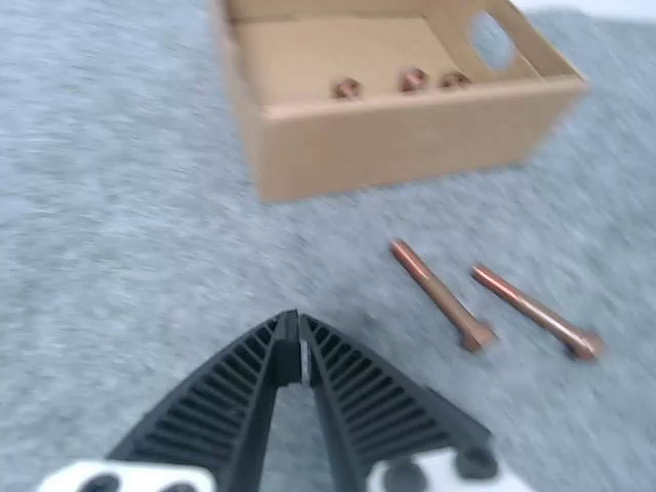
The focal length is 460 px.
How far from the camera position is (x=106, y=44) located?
0.328 meters

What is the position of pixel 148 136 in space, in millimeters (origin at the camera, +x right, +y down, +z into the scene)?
(-109, -67, 285)

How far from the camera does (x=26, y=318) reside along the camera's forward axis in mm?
211

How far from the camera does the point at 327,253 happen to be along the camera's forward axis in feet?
0.840

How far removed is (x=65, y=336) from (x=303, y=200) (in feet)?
0.463

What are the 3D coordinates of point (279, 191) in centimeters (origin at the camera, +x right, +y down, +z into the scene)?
(-2.7, -3.2, 26.3)

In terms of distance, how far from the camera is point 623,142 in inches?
13.82

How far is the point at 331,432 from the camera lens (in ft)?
0.303

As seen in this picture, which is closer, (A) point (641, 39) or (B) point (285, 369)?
(B) point (285, 369)

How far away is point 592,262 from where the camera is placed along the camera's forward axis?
0.922ft

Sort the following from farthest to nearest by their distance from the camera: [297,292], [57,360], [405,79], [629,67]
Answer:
[629,67] → [405,79] → [297,292] → [57,360]

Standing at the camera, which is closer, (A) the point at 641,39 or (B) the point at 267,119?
(B) the point at 267,119

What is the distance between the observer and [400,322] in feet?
0.786

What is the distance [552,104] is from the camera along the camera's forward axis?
10.53 inches

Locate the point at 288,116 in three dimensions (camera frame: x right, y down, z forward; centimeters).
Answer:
(-1.8, -6.1, 21.8)

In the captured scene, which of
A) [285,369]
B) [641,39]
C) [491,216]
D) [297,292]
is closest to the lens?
[285,369]

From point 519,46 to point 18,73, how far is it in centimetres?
32.9

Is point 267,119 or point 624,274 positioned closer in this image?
point 267,119

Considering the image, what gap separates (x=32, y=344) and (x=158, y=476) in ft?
0.562

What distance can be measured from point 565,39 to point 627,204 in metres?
0.199

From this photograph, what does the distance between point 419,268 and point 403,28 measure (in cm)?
24.3

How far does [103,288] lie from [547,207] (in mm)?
267

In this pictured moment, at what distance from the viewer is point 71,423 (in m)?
0.191
